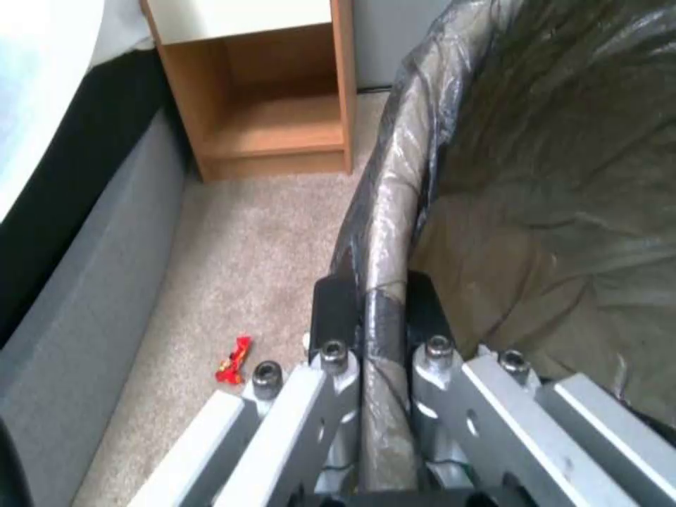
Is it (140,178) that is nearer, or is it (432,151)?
(432,151)

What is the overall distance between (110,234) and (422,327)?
650 mm

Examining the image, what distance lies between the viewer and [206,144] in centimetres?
92.7

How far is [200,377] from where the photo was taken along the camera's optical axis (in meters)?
0.629

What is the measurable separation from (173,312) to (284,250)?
0.252 m

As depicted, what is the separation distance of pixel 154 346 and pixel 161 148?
0.365 metres

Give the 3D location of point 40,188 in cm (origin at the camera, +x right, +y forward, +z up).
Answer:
(-43.3, 50.1, 7.5)

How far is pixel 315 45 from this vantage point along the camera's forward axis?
3.425ft

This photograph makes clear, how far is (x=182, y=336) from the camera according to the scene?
2.236 feet

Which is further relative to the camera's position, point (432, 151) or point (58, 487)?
point (58, 487)

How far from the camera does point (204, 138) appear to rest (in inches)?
36.43

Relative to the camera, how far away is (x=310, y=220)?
2.714 feet

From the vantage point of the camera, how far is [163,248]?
78.9cm

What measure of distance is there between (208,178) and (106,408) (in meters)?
0.526

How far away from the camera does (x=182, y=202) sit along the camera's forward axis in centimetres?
91.7

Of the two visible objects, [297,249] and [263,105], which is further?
[263,105]

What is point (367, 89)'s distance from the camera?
3.637 ft

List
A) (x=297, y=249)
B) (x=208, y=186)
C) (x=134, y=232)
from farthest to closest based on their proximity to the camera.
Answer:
(x=208, y=186)
(x=297, y=249)
(x=134, y=232)

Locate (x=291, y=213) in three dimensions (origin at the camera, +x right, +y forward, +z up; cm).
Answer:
(-11.0, 84.9, 8.0)

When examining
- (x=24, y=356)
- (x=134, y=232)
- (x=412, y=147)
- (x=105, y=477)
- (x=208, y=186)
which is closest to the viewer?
(x=412, y=147)

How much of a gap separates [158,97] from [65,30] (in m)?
0.426

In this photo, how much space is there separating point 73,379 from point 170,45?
1.876ft

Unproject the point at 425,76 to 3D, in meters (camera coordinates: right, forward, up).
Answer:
(0.033, 0.126, 0.050)
